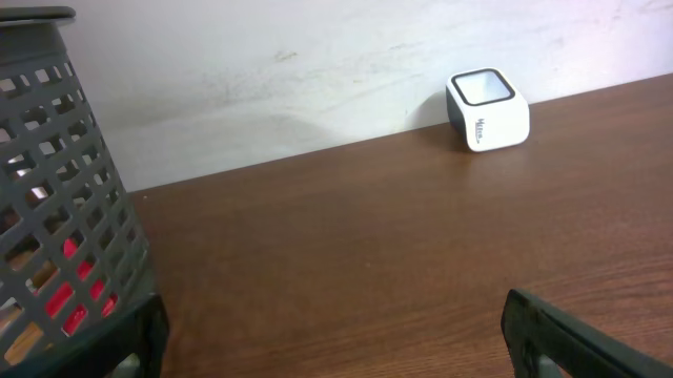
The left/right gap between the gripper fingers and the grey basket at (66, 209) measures 210mm to the left.
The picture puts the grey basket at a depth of 263mm.
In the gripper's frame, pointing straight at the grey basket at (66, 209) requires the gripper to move down.
